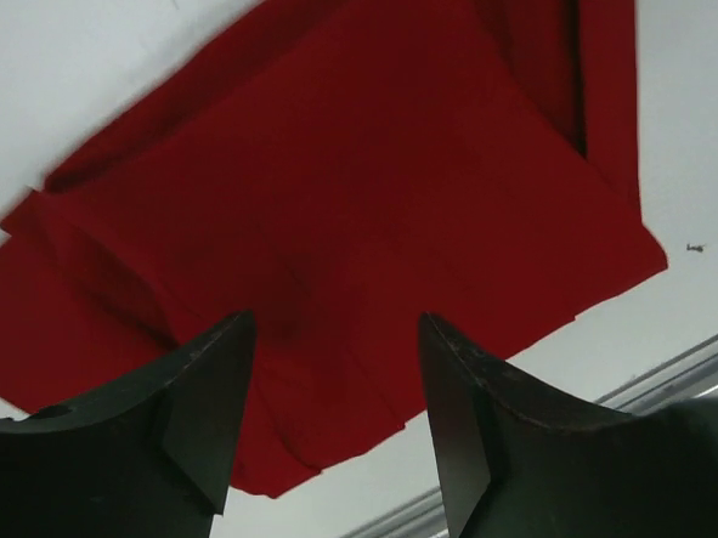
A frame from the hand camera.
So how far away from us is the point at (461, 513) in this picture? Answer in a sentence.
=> It's about 9.3 cm away.
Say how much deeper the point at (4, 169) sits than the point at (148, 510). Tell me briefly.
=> 13.3 cm farther.
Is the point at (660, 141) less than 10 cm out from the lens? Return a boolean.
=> False
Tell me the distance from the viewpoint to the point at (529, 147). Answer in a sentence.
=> It's about 21.0 cm away.
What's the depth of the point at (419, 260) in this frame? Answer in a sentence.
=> The point at (419, 260) sits about 22.4 cm away.
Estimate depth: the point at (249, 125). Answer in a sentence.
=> Its depth is about 19.6 cm.
